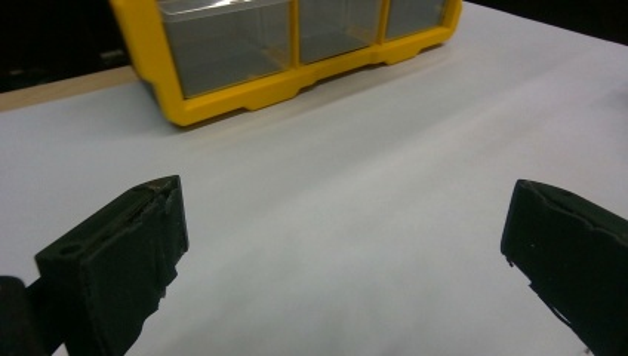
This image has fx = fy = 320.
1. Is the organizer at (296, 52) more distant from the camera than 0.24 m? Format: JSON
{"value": true}
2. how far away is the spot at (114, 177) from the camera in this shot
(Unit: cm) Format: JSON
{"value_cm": 24.7}
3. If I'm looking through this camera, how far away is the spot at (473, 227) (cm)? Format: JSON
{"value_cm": 22.0}
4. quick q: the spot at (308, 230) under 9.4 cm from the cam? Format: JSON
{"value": false}
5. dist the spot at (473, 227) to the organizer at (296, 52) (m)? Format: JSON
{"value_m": 0.228}
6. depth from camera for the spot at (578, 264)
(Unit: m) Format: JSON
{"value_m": 0.067}
